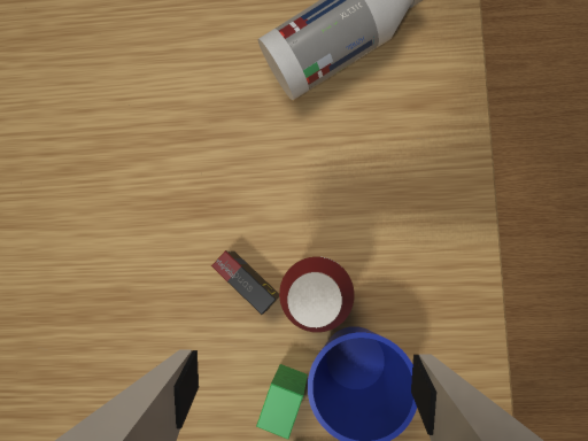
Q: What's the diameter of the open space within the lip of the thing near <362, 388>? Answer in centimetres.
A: approximately 6 cm
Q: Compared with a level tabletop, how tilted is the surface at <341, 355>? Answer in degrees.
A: approximately 0 deg
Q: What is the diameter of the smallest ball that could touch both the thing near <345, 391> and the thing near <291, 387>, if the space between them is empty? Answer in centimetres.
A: approximately 1 cm
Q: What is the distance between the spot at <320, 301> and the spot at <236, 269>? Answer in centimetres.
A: approximately 11 cm
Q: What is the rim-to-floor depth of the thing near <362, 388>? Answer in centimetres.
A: approximately 8 cm
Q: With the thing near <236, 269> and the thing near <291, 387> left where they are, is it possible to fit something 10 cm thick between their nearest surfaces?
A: nope
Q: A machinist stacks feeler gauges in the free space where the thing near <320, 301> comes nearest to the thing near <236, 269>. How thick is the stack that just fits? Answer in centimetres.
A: approximately 1 cm
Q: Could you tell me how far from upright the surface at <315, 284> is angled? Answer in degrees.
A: approximately 90 deg
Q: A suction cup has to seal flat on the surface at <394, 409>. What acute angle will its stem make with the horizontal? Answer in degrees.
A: approximately 6 deg
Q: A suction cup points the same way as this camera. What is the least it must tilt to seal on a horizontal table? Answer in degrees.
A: approximately 7 deg
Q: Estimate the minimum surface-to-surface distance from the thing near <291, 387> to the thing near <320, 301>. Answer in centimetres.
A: approximately 5 cm
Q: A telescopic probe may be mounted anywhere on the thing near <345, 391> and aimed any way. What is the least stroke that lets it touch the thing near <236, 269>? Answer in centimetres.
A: approximately 5 cm
